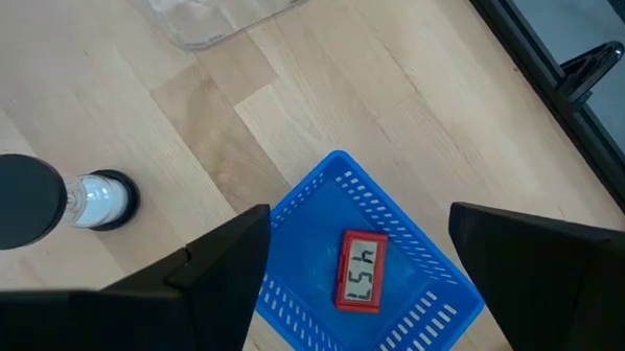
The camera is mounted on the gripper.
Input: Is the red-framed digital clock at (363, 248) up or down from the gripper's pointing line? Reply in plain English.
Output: To aim directly at the red-framed digital clock at (363, 248), the end effector must shift, in its own frame, down.
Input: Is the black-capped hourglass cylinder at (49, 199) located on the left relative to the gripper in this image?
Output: yes
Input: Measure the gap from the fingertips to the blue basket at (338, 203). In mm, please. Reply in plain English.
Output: The distance from the fingertips to the blue basket at (338, 203) is 177 mm.
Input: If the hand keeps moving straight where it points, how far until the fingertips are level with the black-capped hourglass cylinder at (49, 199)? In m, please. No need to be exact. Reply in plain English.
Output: Depth-wise, along the approach, the black-capped hourglass cylinder at (49, 199) lies in front of the fingers by 0.05 m.
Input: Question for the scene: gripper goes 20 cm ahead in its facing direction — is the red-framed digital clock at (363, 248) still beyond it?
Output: no
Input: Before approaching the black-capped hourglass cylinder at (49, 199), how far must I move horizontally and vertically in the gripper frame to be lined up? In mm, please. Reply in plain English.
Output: Aligning the claw with the black-capped hourglass cylinder at (49, 199) in gripper coordinates takes 152 mm to the left and 20 mm down.
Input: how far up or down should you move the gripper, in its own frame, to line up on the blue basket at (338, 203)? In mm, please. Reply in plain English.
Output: The up/down offset of the blue basket at (338, 203) from the tool axis, in gripper coordinates, is 76 mm down.
